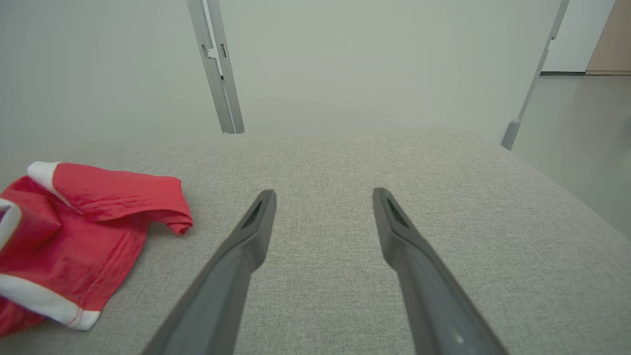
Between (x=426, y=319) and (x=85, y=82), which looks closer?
(x=426, y=319)

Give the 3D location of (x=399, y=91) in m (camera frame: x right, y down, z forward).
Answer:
(0.266, -0.270, 0.775)

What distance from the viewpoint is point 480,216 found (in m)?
0.260

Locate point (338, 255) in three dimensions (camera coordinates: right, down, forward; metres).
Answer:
(0.021, 0.071, 0.223)

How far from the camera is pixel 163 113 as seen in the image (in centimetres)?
78.4

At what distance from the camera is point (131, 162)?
1.232 feet

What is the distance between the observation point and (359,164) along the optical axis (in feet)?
1.144

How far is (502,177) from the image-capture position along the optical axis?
0.324 meters

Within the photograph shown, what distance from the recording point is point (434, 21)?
67.4cm

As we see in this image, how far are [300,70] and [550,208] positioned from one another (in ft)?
2.154

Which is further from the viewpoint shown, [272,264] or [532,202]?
[532,202]

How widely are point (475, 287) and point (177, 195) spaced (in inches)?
11.16

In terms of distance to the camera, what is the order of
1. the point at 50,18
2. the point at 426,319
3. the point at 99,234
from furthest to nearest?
the point at 50,18
the point at 99,234
the point at 426,319

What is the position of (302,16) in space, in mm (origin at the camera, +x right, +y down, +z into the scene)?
(-36, -435, 653)

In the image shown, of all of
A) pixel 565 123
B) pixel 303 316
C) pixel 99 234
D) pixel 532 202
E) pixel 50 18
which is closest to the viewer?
pixel 303 316

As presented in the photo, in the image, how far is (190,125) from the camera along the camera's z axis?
0.808 meters

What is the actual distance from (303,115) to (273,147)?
0.424 meters

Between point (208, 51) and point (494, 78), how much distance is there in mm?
881

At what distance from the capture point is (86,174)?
22.1 centimetres

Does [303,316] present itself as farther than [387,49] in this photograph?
No

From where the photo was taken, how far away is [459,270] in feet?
0.687

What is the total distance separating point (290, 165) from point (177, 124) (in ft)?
2.106

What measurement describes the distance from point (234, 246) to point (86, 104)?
1.019 m
